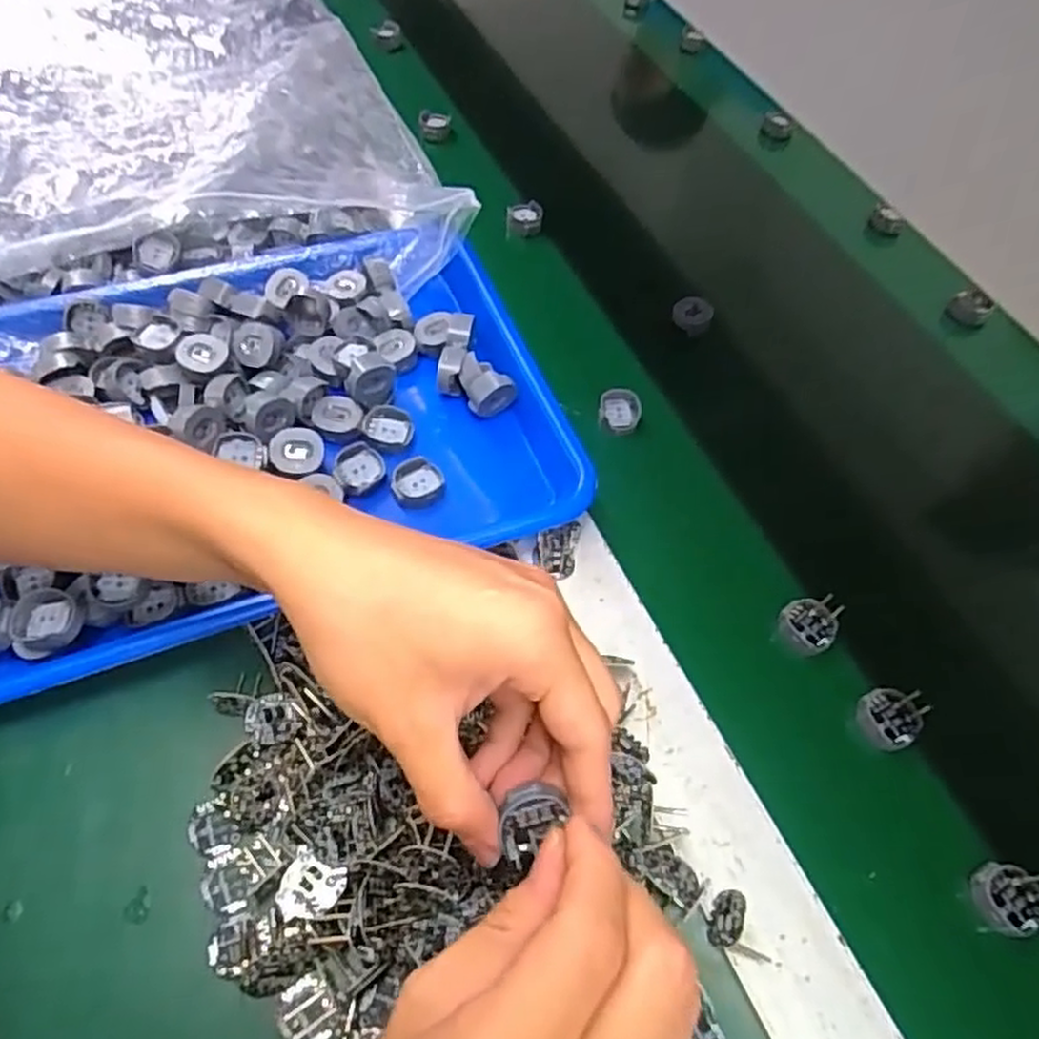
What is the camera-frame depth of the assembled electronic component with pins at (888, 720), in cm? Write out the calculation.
Edge pixels: (854, 710), (930, 710)
True size across the view ~ 3.8 cm
Apparent size = 930 - 854 = 76 px
Focal length ~ 740 px
Depth = focal length * true size / apparent size = 740 * 3.8 / 76 = 37.0 cm
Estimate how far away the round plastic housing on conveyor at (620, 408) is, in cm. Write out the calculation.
Edge pixels: (620, 387), (620, 435)
True size across the view ~ 3.1 cm
Apparent size = 435 - 387 = 48 px
Depth = focal length * true size / apparent size = 740 * 3.1 / 48 = 47.8 cm
